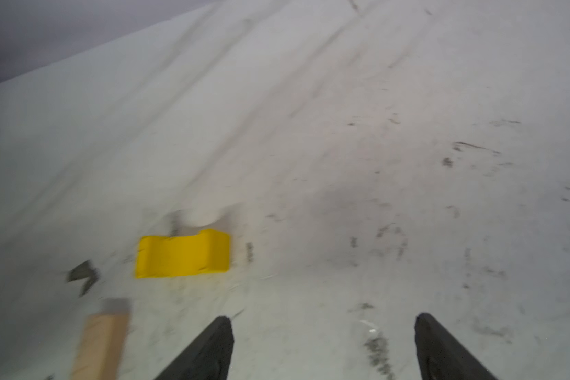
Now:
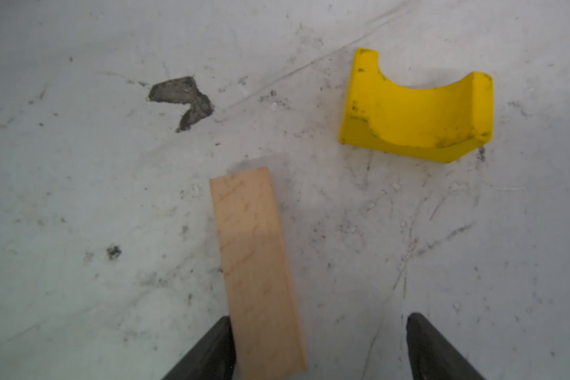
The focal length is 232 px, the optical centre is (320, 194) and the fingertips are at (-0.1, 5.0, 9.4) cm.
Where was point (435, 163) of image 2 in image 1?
[220, 273]
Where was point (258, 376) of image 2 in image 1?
out of view
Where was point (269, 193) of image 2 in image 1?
[109, 327]
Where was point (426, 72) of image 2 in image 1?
[217, 212]
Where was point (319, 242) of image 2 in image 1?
[153, 345]
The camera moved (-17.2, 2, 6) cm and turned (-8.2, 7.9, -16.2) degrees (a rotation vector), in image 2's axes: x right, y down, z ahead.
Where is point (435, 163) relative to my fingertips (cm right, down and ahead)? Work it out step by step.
In image 1: (220, 273)
Lens distortion: small
Corrected for the turn = (220, 273) rotated by (8.2, -7.9, 16.2) degrees = (169, 206)
Shift in x = 169 - 435 = -266 px
Pixels from centre = 169 - 320 = -151 px
Depth = (focal length · move right - pixels from centre · move ahead) / shift = (232 · (-17.2) - (-151) · 6) / (-266) = (-3990.4 - (-906)) / (-266) = -3084.4 / (-266) = 11.6 cm
Right of the camera = (x - centre x) · depth / focal length = (435 - 320) · 11.6 / 232 = 5.8 cm
Down from the camera = (y - centre y) · depth / focal length = (163 - 194) · 11.6 / 232 = -1.5 cm
Offset = (right, down, depth) - fingertips = (5.8, -1.5, 11.6) - (-0.1, 5.0, 9.4) = (5.9, -6.5, 2.2) cm
Between the fingers? no
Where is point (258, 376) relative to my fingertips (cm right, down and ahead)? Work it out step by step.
In image 1: out of view, so can't triangulate
Estimated depth ≈ 8.4 cm
Right of the camera ≈ -2.2 cm
Down from the camera ≈ 6.2 cm
Offset = (right, down, depth) - fingertips = (-2.2, 6.2, 8.4) - (-0.1, 5.0, 9.4) = (-2.1, 1.2, -1.0) cm
Between the fingers? maybe
